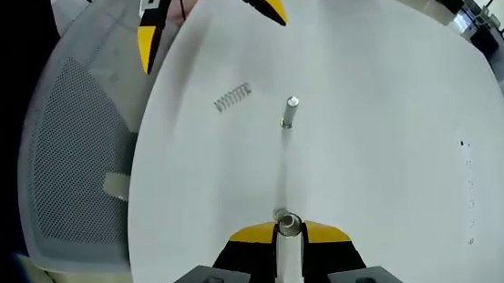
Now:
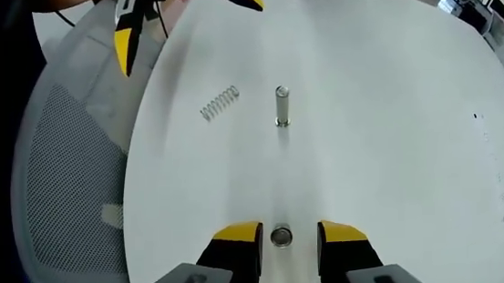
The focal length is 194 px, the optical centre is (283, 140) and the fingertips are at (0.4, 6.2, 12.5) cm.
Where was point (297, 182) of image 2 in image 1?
[293, 181]
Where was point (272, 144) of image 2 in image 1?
[275, 142]
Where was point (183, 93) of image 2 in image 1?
[197, 80]
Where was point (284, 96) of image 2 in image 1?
[294, 106]
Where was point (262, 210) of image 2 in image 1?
[260, 205]
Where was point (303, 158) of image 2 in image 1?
[301, 160]
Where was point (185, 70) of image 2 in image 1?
[200, 56]
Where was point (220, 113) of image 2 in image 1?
[231, 106]
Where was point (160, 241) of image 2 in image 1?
[165, 221]
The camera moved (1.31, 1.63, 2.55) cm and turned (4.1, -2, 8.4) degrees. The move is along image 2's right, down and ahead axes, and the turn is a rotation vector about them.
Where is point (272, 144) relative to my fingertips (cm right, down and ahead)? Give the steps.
Same point in image 1: (275, 142)
Lens distortion: small
Without the rotation = (275, 142) rotated by (-4.1, 2, -8.4) degrees = (283, 157)
Shift in y = 157 - 144 = 13 px
Pixels from centre = 157 - 140 = 17 px
Depth = (focal length × move down - pixels from centre × move ahead) / shift = (194 × 1.63 - 17 × 2.55) / 13 = (316.22 - 43.35) / 13 = 272.87 / 13 = 21.0 cm
Right of the camera = (x - centre x) × depth / focal length = (272 - 283) × 21.0 / 194 = -1.2 cm
Down from the camera = (y - centre y) × depth / focal length = (144 - 140) × 21.0 / 194 = 0.4 cm
Offset = (right, down, depth) - fingertips = (-1.2, 0.4, 21.0) - (0.4, 6.2, 12.5) = (-1.6, -5.8, 8.5) cm
Is that point where the fingertips would close? no
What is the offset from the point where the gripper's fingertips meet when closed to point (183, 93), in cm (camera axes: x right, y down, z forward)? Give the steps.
Same point in image 1: (197, 80)
Lens distortion: too large to triangulate
Estimated depth ≈ 23.8 cm
Right of the camera ≈ -13.8 cm
Down from the camera ≈ -6.5 cm
Offset = (right, down, depth) - fingertips = (-13.8, -6.5, 23.8) - (0.4, 6.2, 12.5) = (-14.2, -12.7, 11.3) cm
Is that point where the fingertips would close? no
